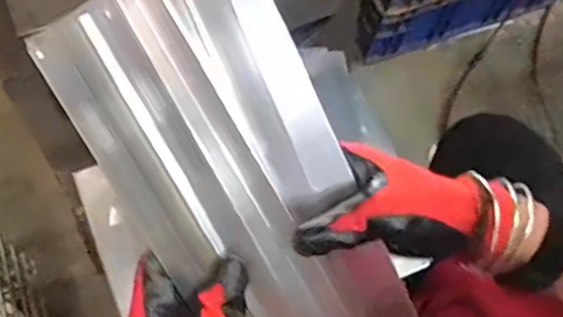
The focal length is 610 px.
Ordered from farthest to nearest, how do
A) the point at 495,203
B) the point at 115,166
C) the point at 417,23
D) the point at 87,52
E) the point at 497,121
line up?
the point at 417,23
the point at 497,121
the point at 495,203
the point at 115,166
the point at 87,52

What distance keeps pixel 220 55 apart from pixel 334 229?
11.7cm

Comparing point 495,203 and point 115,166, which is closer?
point 115,166

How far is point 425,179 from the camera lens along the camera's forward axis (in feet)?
1.26

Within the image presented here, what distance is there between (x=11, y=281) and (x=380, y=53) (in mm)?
822

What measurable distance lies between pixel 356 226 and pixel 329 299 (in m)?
0.05

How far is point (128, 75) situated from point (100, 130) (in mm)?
35

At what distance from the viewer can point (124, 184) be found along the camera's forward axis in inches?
13.61

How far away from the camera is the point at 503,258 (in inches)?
15.34

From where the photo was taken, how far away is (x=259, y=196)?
13.83 inches

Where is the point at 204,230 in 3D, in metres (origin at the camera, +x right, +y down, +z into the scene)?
(-0.045, 0.041, 0.345)

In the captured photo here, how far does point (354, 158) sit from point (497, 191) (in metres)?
0.09

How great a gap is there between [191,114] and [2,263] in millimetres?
610

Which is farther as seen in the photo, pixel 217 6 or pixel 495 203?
pixel 495 203

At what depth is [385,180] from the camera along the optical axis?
1.230 feet

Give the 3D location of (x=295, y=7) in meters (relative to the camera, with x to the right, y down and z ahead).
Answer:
(0.013, -0.157, 0.656)

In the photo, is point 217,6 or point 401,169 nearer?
point 217,6

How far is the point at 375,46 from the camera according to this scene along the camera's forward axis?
126.3 centimetres

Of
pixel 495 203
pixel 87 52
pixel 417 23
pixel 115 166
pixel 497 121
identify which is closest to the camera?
pixel 87 52

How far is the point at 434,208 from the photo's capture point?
14.63 inches

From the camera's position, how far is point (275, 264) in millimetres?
359

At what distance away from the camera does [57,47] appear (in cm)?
31.7

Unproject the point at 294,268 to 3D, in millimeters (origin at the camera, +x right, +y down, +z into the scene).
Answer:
(7, 65, 361)
